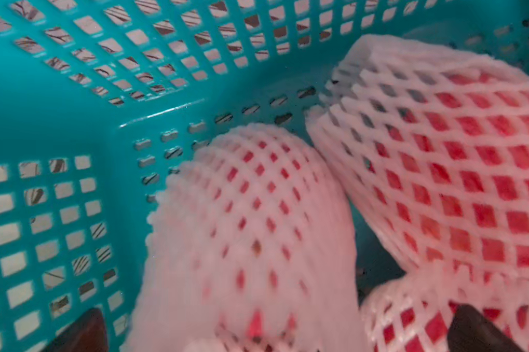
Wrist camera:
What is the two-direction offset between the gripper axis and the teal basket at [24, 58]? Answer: 3.5 inches to the left, 2.1 inches up.
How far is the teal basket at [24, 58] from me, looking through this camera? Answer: 4.8 inches.
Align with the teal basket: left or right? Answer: Left.
